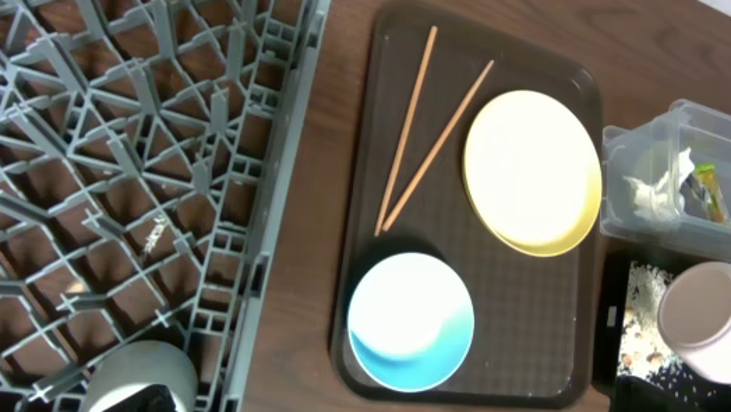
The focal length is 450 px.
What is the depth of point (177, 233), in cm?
37.2
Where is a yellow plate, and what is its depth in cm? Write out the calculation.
Position in the image: (532, 173)
Edge pixels: (532, 91), (532, 254)
Size in pixels = 254 - 91 = 163 px
Real size ≈ 18.6 cm
Depth = focal length × real size / size in pixels = 450 × 18.6 / 163 = 51.3 cm
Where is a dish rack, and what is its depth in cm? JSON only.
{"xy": [123, 98], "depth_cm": 36.6}
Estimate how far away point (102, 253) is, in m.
0.36
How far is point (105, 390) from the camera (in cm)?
28.8
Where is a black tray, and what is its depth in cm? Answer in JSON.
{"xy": [526, 365], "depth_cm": 49.3}
